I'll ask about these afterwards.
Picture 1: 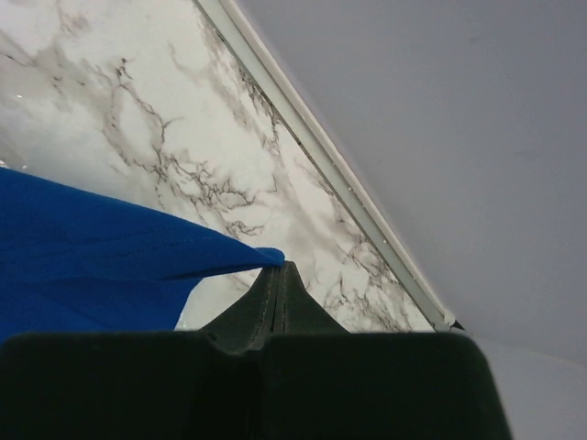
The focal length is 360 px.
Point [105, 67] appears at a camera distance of 0.26 m.
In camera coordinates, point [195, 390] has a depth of 0.04 m.
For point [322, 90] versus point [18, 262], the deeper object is point [322, 90].
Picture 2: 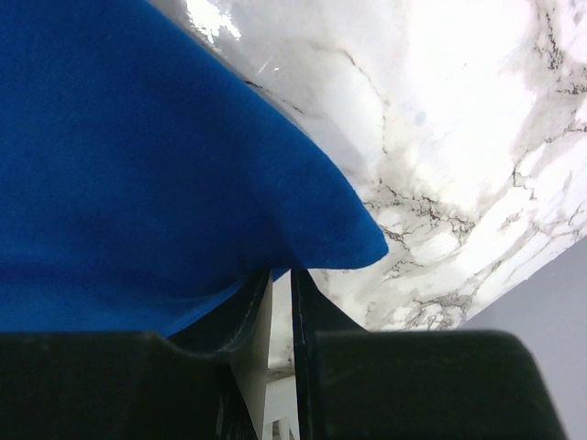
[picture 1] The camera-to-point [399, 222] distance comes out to 0.41 m.
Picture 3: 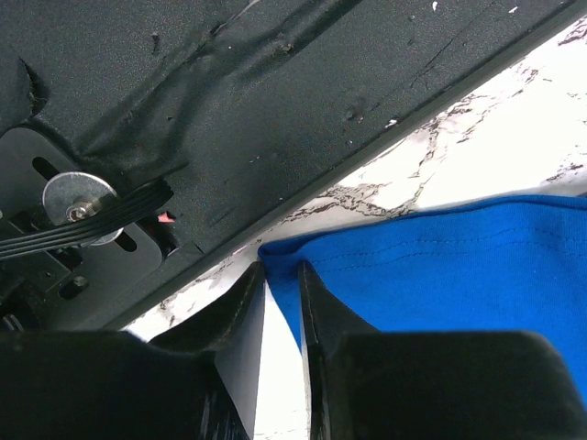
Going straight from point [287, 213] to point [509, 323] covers 0.11 m.
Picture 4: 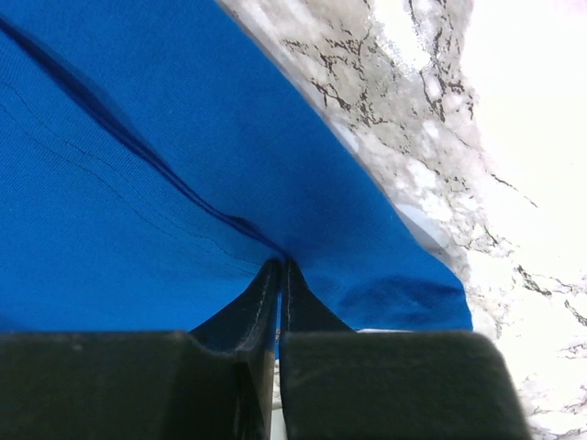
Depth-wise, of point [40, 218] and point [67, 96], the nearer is point [67, 96].
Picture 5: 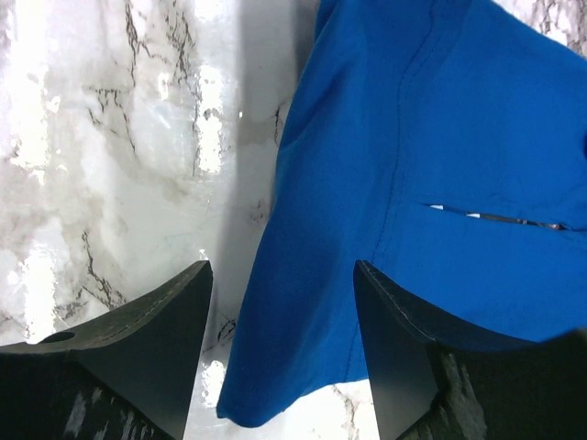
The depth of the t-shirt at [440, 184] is 0.22 m.
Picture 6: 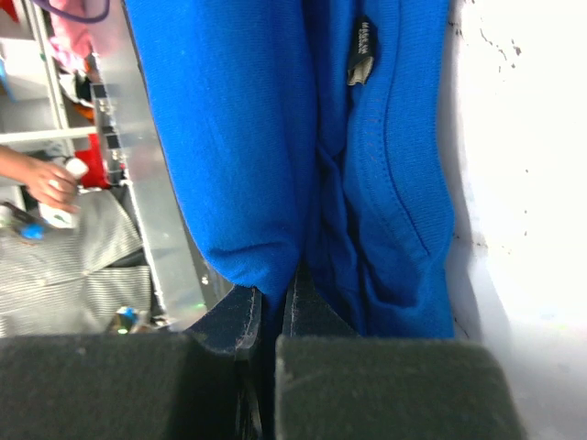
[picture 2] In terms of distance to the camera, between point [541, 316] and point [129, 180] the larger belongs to point [541, 316].
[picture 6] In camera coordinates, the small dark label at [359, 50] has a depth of 0.10 m.
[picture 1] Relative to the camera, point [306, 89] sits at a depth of 0.35 m.
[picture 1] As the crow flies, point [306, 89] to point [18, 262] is 0.27 m.
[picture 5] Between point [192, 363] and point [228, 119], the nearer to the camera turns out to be point [192, 363].
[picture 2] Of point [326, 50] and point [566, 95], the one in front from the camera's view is point [326, 50].
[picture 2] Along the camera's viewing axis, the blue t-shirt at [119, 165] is 0.10 m out.
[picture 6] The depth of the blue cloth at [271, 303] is 0.10 m.
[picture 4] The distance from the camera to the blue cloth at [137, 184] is 0.12 m.
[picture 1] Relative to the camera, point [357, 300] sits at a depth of 0.39 m.
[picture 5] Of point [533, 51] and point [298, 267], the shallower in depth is point [298, 267].
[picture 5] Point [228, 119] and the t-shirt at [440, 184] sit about 0.14 m from each other.
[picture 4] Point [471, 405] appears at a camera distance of 0.03 m.
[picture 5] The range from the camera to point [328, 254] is 0.17 m.
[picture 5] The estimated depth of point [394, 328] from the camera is 0.09 m.
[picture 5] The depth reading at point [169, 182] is 0.17 m.
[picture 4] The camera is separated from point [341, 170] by 0.12 m.
